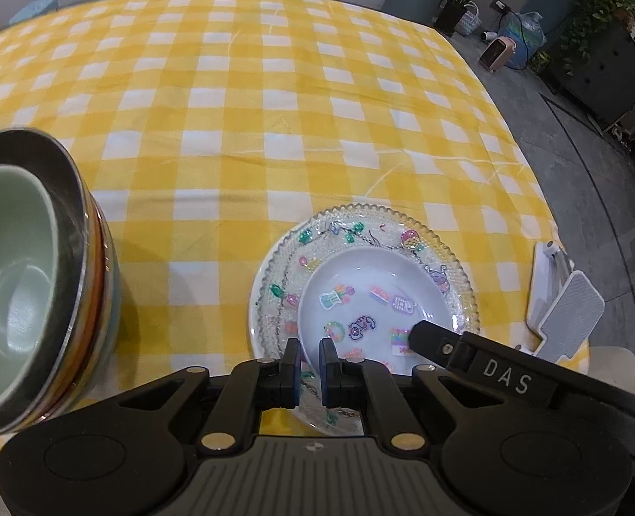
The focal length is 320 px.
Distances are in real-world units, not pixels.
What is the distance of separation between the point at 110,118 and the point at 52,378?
0.224 metres

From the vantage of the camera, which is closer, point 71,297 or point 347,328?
point 71,297

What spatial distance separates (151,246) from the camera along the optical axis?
18.3cm

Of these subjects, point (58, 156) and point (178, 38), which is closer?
point (58, 156)

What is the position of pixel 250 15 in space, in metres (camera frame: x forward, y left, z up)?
(0.316, 0.082, 0.305)

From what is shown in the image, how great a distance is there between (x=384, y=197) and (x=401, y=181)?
0.028 m

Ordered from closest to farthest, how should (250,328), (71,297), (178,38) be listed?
(71,297) → (250,328) → (178,38)

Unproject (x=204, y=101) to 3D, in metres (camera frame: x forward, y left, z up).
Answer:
(0.239, 0.095, 0.133)

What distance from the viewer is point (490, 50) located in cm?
131.0

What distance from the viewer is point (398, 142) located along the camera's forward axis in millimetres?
279

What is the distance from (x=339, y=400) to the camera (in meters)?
0.100

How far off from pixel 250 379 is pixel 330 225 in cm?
13.5

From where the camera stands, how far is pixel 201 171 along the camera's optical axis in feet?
0.696

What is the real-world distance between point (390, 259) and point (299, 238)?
0.057 metres

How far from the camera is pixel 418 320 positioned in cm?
18.6

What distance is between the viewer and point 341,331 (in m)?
0.173

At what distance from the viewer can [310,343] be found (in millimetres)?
165

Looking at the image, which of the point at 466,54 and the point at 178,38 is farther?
the point at 466,54

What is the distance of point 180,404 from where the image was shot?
2.76 inches

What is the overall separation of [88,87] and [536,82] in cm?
262.8

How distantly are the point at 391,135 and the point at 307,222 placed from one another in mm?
142

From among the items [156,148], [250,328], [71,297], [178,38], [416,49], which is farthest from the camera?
[416,49]

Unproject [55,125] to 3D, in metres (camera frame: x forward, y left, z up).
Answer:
(0.191, 0.223, 0.116)
